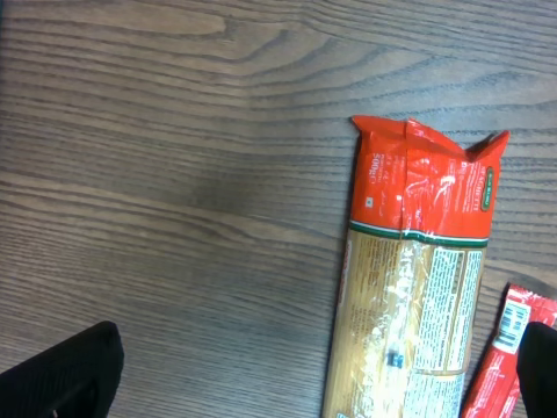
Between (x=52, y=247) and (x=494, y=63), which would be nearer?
(x=494, y=63)

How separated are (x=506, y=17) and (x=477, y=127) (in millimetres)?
68

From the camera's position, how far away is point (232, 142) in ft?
0.81

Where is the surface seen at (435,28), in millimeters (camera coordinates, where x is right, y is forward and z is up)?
(97, 223, 111)

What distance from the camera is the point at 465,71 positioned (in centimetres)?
22.3

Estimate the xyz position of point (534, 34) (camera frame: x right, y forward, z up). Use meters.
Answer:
(0.157, 0.215, 0.108)

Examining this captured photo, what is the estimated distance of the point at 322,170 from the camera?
241mm

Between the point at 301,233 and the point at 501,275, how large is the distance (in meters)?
0.14

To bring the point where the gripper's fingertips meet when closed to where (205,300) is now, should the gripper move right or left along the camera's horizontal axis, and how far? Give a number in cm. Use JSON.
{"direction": "left", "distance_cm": 5.7}

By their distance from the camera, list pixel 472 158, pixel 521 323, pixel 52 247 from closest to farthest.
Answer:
pixel 472 158, pixel 521 323, pixel 52 247

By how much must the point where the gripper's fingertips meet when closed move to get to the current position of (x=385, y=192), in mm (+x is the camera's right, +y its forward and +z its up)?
(52, 112, 43)

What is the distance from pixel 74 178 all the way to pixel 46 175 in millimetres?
19

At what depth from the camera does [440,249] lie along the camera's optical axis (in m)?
0.20

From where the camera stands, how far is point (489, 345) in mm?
240

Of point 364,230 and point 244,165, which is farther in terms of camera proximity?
point 244,165

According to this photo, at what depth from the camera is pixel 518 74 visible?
8.62 inches

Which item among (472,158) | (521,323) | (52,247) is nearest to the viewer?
(472,158)

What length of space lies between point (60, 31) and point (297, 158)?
0.17 meters

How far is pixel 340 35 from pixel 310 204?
0.352 feet

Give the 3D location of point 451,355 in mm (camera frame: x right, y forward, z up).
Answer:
(102, 212, -87)

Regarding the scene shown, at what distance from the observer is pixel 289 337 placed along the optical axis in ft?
0.84

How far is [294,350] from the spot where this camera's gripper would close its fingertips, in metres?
0.17

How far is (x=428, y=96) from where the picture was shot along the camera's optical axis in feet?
0.75

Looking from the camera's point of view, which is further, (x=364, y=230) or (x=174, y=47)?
(x=174, y=47)

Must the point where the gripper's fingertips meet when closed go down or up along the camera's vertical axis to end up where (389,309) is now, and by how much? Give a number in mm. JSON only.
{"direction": "down", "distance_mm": 24}

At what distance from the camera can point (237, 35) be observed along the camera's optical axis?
238mm

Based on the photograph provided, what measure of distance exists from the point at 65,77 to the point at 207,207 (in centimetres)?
12.3
